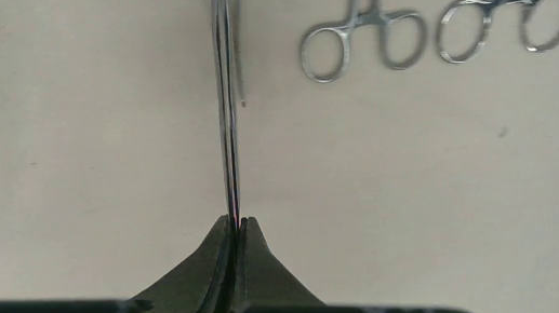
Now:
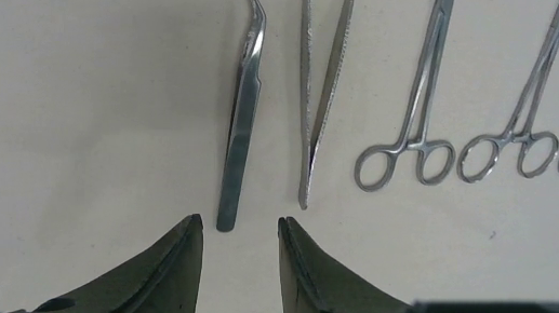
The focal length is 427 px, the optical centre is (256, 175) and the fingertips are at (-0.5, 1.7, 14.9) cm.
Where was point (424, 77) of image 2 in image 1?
out of view
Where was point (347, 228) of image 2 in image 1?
[309, 130]
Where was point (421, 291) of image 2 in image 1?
[421, 209]
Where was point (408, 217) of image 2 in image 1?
[383, 113]
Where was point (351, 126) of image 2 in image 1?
[281, 2]
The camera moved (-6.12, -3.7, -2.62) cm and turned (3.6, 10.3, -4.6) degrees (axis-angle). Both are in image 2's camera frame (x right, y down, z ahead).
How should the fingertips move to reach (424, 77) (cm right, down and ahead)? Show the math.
Match in image 1: out of view, so can't triangulate
Depth ~ 19.8 cm
Right of the camera = (x - centre x) * depth / focal length = (424 - 256) * 19.8 / 427 = 7.8 cm
Down from the camera = (y - centre y) * depth / focal length = (77 - 175) * 19.8 / 427 = -4.5 cm
Offset = (right, down, depth) - fingertips = (7.8, -4.5, 19.8) - (-0.5, 1.7, 14.9) = (8.3, -6.2, 4.9) cm
Between the fingers? no
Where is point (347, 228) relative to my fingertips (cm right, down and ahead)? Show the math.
Match in image 1: (309, 130)
Lens distortion: small
With the camera's turn undone = (309, 130) rotated by (-3.6, -10.3, 4.6) degrees = (234, 159)
Shift in x = 234 - 347 = -113 px
Pixels from centre = 234 - 256 = -22 px
Depth = (focal length * move right - pixels from centre * move ahead) / shift = (427 * (-6.12) - (-22) * (-2.62)) / (-113) = (-2613.24 - 57.64) / (-113) = -2670.88 / (-113) = 23.6 cm
Right of the camera = (x - centre x) * depth / focal length = (347 - 256) * 23.6 / 427 = 5.0 cm
Down from the camera = (y - centre y) * depth / focal length = (228 - 175) * 23.6 / 427 = 2.9 cm
Offset = (right, down, depth) - fingertips = (5.0, 2.9, 23.6) - (-0.5, 1.7, 14.9) = (5.5, 1.2, 8.7) cm
Between the fingers? no
